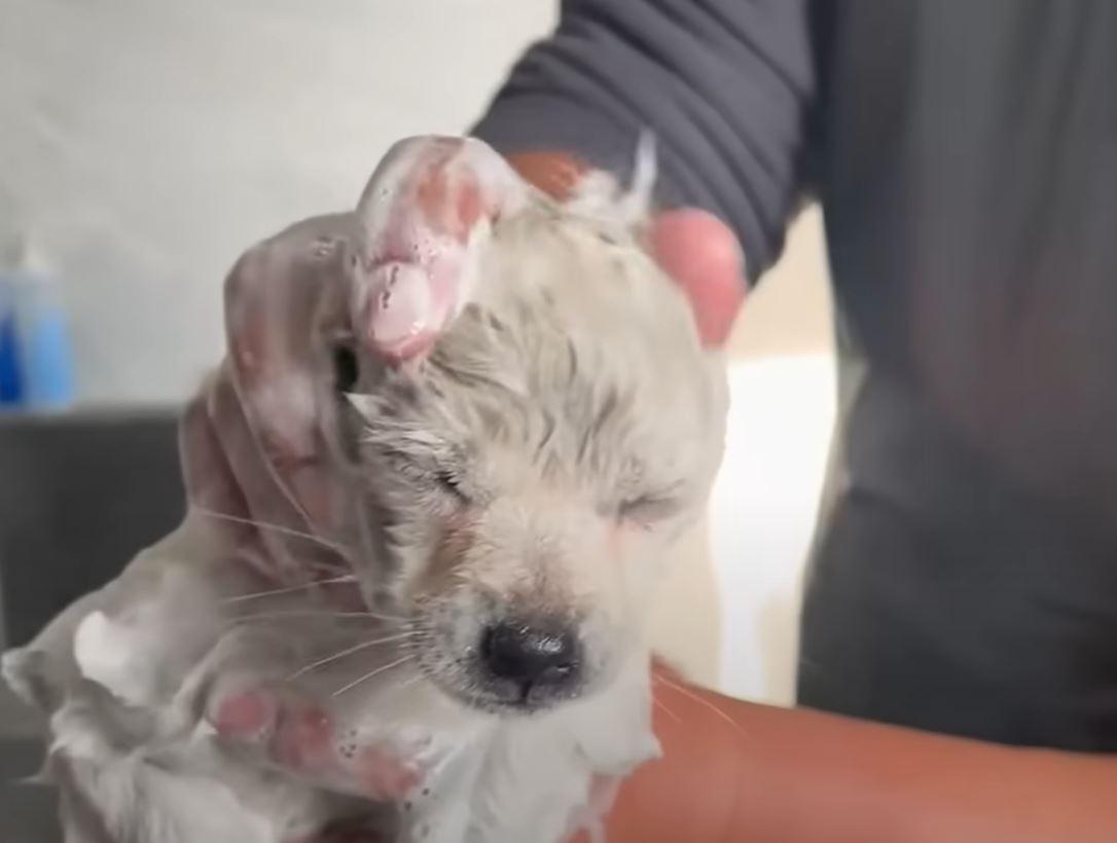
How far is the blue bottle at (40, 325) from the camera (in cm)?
69.3
